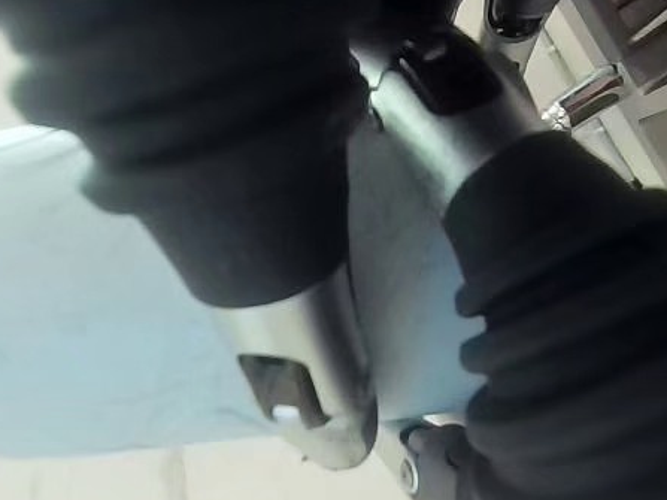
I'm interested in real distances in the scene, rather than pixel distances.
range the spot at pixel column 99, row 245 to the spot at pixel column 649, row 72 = 0.486 m
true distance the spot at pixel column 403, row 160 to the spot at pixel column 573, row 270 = 0.046 m
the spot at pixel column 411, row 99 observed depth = 0.085 m
